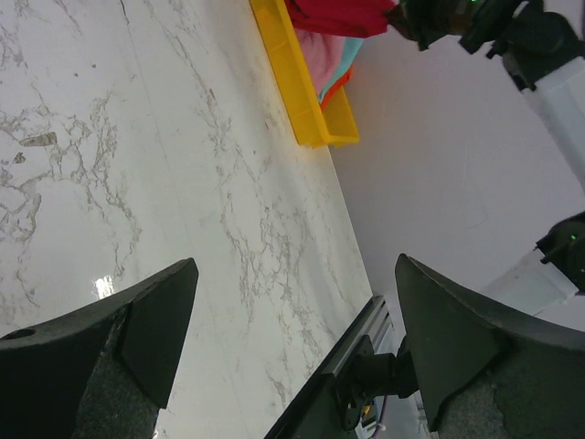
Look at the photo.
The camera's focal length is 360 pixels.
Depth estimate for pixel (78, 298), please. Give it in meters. 0.233m
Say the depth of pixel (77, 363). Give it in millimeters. 69mm
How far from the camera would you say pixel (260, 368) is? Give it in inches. 15.0in
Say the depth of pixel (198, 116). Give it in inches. 16.0in
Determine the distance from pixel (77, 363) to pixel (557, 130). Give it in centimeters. 50.0cm
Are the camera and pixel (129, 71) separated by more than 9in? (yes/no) yes
